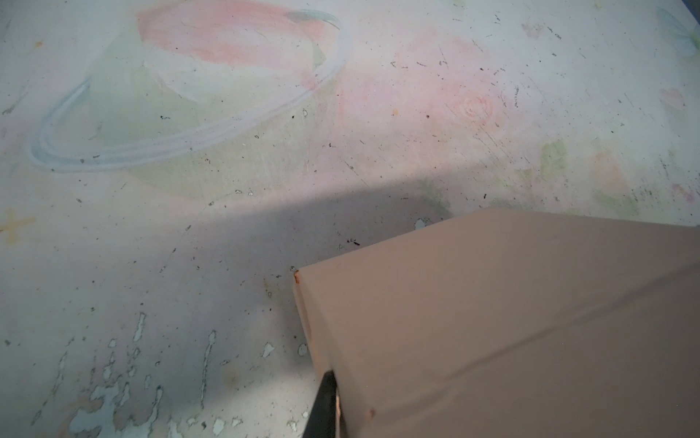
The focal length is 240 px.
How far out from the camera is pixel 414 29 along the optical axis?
0.265 meters

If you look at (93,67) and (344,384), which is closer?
(344,384)

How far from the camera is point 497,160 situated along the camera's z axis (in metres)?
0.238

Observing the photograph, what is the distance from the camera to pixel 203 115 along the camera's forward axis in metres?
0.202

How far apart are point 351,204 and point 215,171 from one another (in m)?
0.109

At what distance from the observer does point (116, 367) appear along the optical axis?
5.98 inches

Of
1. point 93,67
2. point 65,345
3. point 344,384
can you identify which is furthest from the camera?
point 93,67

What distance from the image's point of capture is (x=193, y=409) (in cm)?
15.3

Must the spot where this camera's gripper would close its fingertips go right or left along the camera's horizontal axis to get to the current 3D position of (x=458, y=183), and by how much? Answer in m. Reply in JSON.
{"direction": "right", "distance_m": 0.106}

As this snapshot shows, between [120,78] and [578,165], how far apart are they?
1.413ft

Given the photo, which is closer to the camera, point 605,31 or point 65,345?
point 65,345

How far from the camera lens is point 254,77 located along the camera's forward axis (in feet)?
0.715

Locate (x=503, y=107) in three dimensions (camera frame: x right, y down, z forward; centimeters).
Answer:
(16.9, -12.4, 25.7)

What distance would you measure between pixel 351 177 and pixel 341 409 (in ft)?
0.530

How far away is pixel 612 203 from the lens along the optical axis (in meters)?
0.247

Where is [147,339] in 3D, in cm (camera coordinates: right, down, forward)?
(-12.6, 6.3, 15.8)

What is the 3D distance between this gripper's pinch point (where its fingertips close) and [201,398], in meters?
0.116

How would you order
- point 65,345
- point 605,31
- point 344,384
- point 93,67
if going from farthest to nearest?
1. point 605,31
2. point 93,67
3. point 65,345
4. point 344,384

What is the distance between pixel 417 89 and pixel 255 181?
180 mm

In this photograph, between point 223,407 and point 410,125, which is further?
point 410,125

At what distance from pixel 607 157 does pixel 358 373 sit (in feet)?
1.164

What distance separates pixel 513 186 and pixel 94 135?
353 millimetres

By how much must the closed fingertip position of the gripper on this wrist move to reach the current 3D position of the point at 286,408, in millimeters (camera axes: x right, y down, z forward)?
(-36, 55, 65)

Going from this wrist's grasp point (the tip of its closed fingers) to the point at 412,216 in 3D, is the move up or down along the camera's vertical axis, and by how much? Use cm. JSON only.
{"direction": "up", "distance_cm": 6.4}

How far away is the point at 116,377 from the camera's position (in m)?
0.151

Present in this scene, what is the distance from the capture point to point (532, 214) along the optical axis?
21.2 cm

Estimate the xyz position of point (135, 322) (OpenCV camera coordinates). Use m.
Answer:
(-0.134, 0.053, 0.159)
